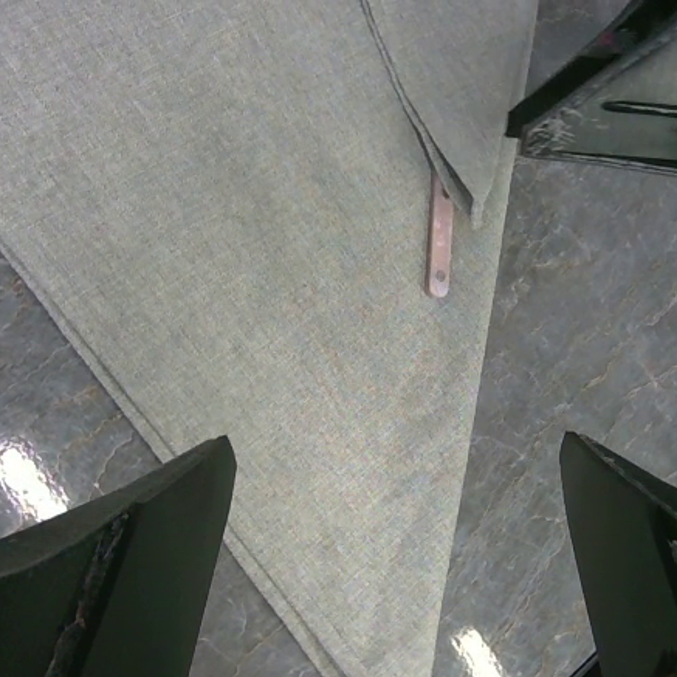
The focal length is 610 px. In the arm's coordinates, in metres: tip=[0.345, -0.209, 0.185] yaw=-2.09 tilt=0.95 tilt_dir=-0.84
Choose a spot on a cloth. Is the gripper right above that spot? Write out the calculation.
Cloth: pixel (199, 174)
Going straight down, the gripper lands at: (259, 412)
Gap right in the picture ≈ -0.030 m
Gap up in the picture ≈ 0.115 m
Picture right, in the arm's axes = (cos(yaw), sin(yaw)) = (cos(-2.09), sin(-2.09)) = (-0.496, -0.868)
Picture up, in the arm's axes = (-sin(yaw), cos(yaw)) = (0.868, -0.496)
Move = gap right · picture right + gap up · picture up = -0.030 · (-0.496, -0.868) + 0.115 · (0.868, -0.496) = (0.115, -0.031) m
Target = tip + move = (0.345, -0.209) + (0.115, -0.031) = (0.460, -0.240) m
Distance to move = √(0.115² + (-0.031)²) = 0.119 m
Lined up (within 0.02 m)? 0.119 ≥ 0.02, so no
